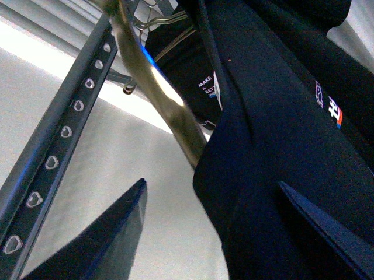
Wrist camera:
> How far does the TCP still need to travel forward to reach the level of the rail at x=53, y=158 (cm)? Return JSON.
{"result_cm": 22.2}
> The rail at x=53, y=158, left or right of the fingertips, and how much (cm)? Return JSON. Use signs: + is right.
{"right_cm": -21.8}
